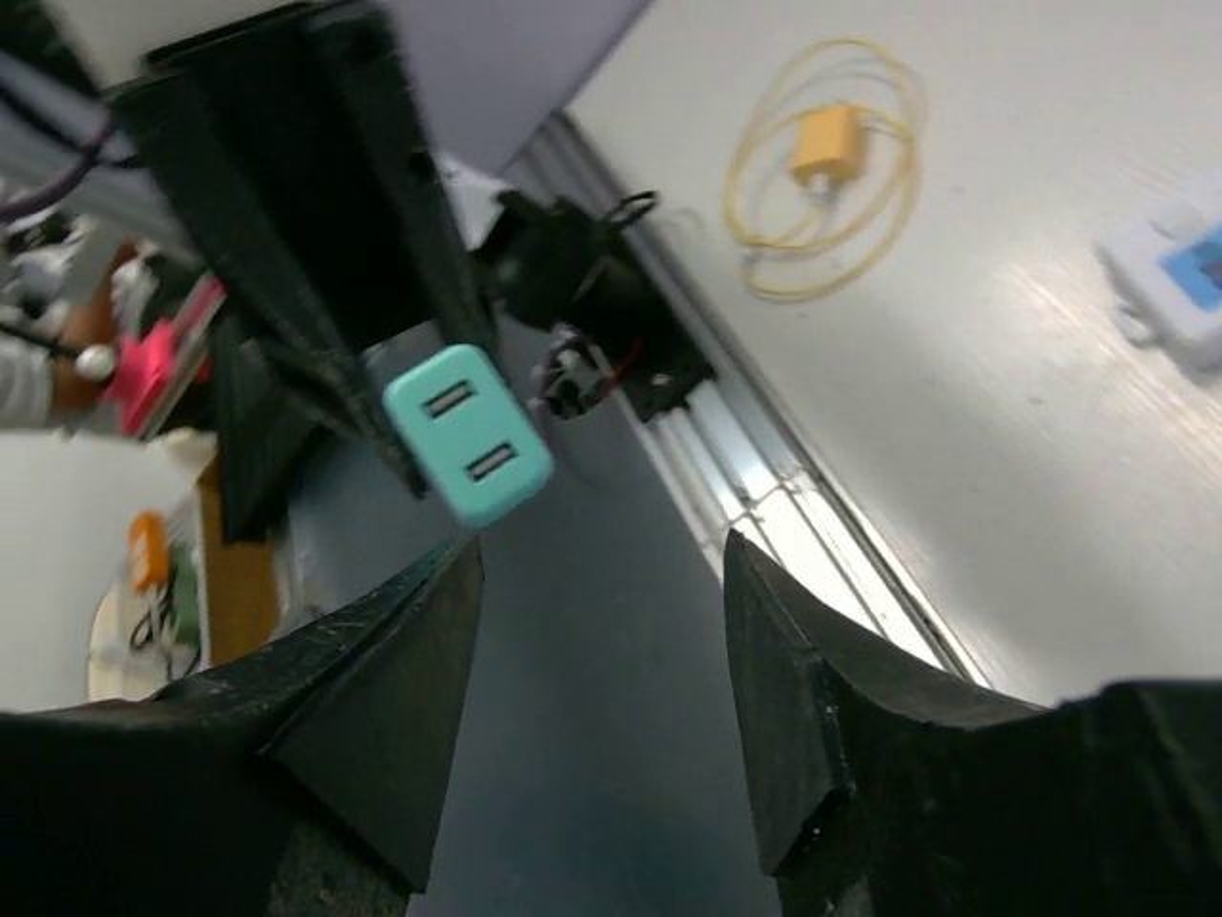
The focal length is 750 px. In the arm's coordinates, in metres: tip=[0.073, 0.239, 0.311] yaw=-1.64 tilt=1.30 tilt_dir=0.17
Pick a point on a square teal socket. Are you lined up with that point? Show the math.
Square teal socket: pixel (482, 453)
Going straight down, the gripper lands at: (1026, 648)
Gap right in the image ≈ -0.034 m
Gap up in the image ≈ 0.026 m
Image right, in the arm's axes = (cos(yaw), sin(yaw)) = (cos(-1.64), sin(-1.64)) = (-0.069, -0.998)
Image up, in the arm's axes = (-sin(yaw), cos(yaw)) = (0.998, -0.069)
Move = gap right × image right + gap up × image up = -0.034 × (-0.069, -0.998) + 0.026 × (0.998, -0.069) = (0.028, 0.032) m
Target = tip + move = (0.073, 0.239) + (0.028, 0.032) = (0.101, 0.271) m
Distance to move = √(0.028² + 0.032²) = 0.043 m
Lined up (within 0.02 m)? 0.043 ≥ 0.02, so no
